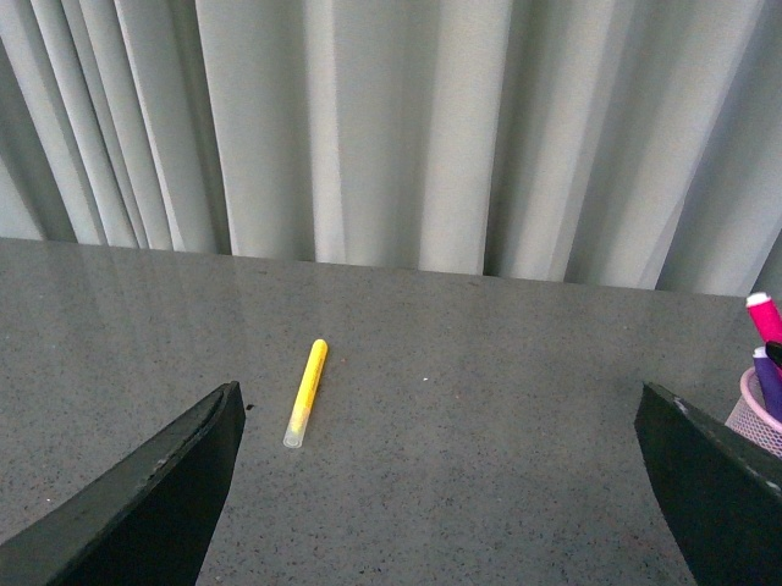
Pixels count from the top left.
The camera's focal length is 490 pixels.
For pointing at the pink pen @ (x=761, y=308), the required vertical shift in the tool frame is down.
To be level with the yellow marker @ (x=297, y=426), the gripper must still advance 225 mm.
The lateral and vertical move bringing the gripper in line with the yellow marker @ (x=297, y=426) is 87 mm left and 228 mm down.
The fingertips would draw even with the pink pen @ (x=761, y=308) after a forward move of 211 mm.
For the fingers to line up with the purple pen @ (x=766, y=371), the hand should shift 255 mm right.
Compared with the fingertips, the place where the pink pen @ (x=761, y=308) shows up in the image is higher.
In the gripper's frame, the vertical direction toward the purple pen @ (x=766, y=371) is down.
